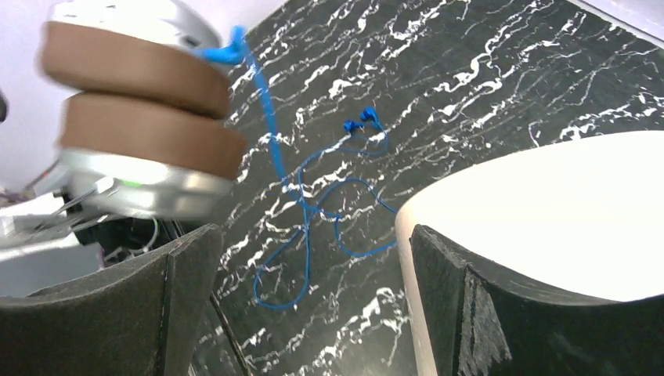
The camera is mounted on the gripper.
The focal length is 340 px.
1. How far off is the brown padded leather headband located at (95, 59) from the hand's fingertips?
Close to 11.4 centimeters.
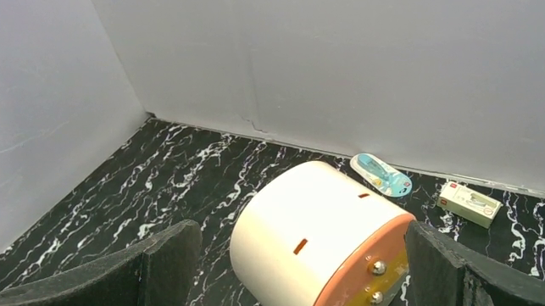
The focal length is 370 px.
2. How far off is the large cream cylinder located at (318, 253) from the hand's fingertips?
Close to 28.7 centimeters.
